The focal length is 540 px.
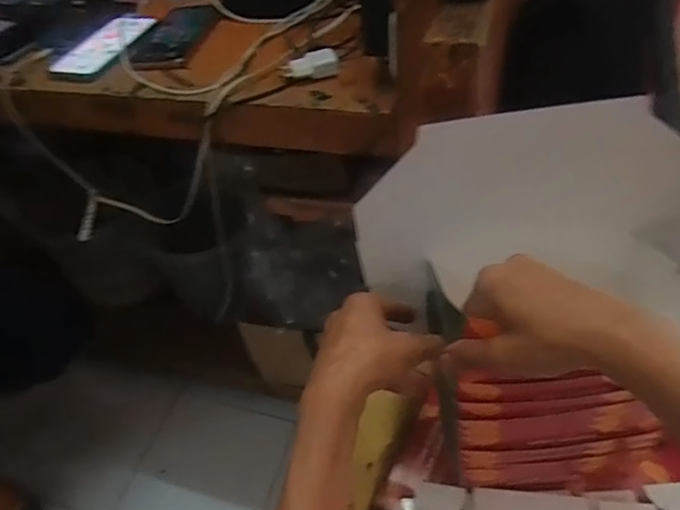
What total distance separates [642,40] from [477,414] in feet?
1.796

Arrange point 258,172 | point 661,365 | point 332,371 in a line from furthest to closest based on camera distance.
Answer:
point 258,172
point 332,371
point 661,365

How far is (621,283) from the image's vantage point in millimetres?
488

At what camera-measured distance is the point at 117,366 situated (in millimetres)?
1296

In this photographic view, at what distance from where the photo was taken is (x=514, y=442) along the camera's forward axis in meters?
0.465

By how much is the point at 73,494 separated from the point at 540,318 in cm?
114.4

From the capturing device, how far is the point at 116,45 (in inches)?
29.30

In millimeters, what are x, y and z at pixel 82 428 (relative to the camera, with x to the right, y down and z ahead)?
(-583, 392, 1228)

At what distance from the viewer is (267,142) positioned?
0.637 m

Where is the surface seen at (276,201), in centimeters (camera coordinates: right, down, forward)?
(-12.5, -10.6, 107.4)

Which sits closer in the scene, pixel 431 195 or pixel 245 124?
pixel 431 195

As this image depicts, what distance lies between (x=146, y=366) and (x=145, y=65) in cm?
80.3

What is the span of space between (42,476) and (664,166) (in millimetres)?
1274

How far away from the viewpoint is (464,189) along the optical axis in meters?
0.465

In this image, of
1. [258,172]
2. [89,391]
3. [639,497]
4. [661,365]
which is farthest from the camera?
[89,391]

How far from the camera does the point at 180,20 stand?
77.7cm

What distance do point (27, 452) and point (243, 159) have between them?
80.7cm

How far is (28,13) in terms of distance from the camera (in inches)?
35.13

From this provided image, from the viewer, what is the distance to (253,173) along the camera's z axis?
103.8 cm

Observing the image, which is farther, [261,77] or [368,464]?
[261,77]

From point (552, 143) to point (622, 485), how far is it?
1.168 ft

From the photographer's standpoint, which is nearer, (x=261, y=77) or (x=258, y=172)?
(x=261, y=77)

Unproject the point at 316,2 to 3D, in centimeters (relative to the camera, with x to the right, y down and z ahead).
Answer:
(-3.2, -34.7, 74.4)
